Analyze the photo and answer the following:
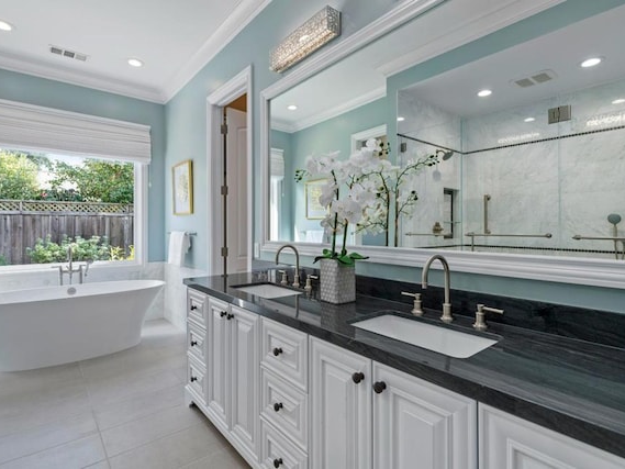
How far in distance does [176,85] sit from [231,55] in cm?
132

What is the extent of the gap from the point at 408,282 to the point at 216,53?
2727 millimetres

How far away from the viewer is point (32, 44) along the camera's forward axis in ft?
10.1

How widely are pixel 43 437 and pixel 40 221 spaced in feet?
8.57

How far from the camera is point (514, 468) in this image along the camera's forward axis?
726 mm

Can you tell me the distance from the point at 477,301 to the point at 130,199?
4.16 meters

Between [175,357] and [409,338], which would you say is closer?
[409,338]

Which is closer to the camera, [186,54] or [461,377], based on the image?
[461,377]

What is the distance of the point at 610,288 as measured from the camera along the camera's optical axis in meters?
1.04

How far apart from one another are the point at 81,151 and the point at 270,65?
2.67 metres

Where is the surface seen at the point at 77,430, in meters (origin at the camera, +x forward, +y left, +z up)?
(1.97, 1.37, -1.14)

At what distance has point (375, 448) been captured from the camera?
1011 millimetres

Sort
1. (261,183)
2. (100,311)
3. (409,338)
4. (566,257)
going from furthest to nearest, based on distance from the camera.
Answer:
(100,311) > (261,183) > (409,338) > (566,257)

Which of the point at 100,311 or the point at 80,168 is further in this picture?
the point at 80,168

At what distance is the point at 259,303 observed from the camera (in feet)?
4.90

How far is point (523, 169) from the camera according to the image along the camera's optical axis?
1.22m

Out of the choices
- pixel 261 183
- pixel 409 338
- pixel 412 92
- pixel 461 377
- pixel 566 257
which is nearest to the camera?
pixel 461 377

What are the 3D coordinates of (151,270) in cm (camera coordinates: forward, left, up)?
(426, 202, -45)

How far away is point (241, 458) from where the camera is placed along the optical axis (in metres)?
1.77

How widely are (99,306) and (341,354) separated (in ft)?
9.12

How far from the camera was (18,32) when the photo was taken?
2895mm

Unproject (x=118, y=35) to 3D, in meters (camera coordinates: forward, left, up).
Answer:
(2.97, 1.70, 1.73)

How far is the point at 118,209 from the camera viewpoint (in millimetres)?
4130
